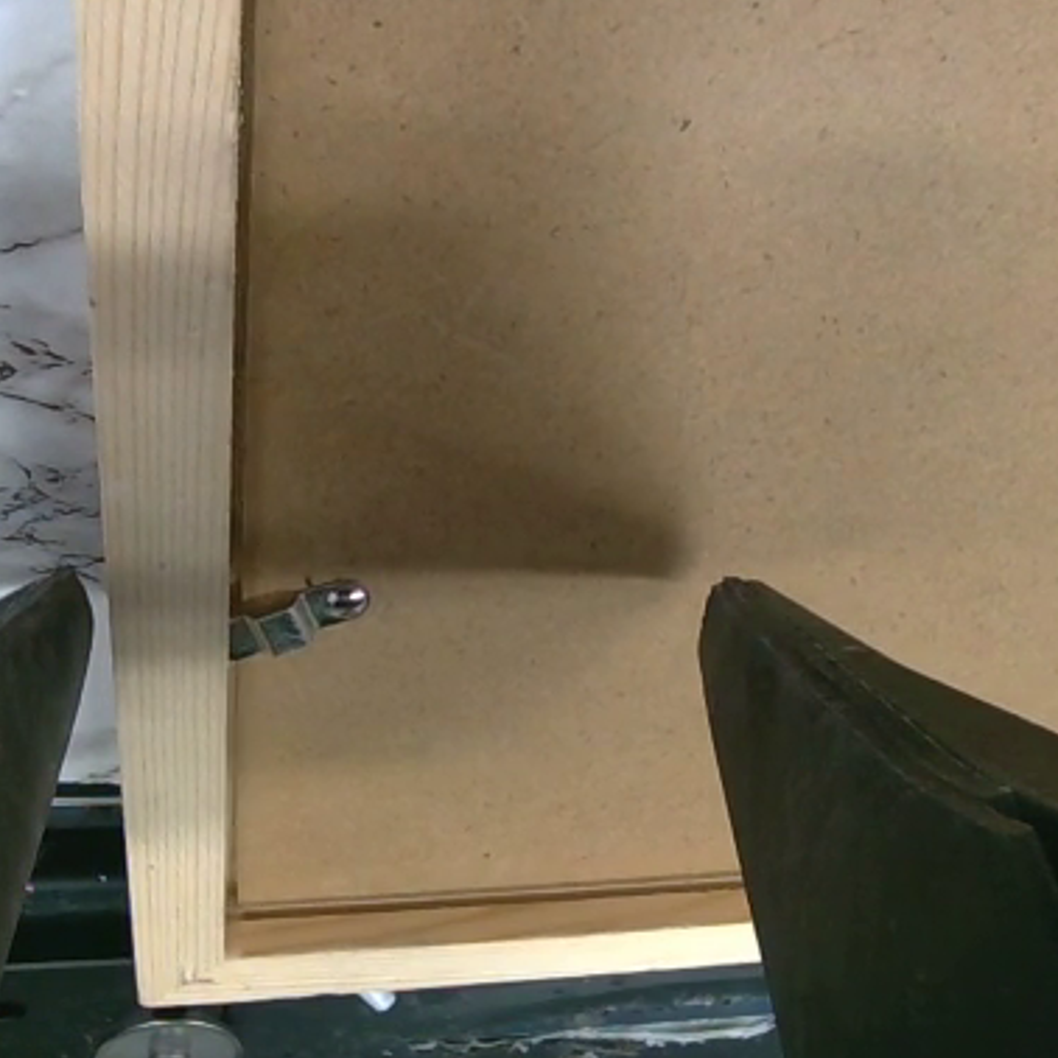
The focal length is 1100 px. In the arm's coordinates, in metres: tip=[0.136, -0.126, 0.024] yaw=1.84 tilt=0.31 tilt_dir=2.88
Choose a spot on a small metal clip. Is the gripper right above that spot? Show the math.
Small metal clip: pixel (275, 625)
Where the gripper would land: (392, 567)
Error right in the image ≈ -0.017 m
Error up in the image ≈ -0.007 m
Image right, in the arm's axes = (cos(yaw), sin(yaw)) = (cos(1.84), sin(1.84)) = (-0.266, 0.964)
Image up, in the arm's axes = (-sin(yaw), cos(yaw)) = (-0.964, -0.266)
Move = error right * image right + error up * image up = -0.017 * (-0.266, 0.964) + (-0.007) * (-0.964, -0.266) = (0.011, -0.015) m
Goal = tip + move = (0.136, -0.126) + (0.011, -0.015) = (0.147, -0.141) m
Length of the move = sqrt(0.011^2 + (-0.015)^2) = 0.019 m
Lined up (within 0.02 m)? 0.019 < 0.02, so yes
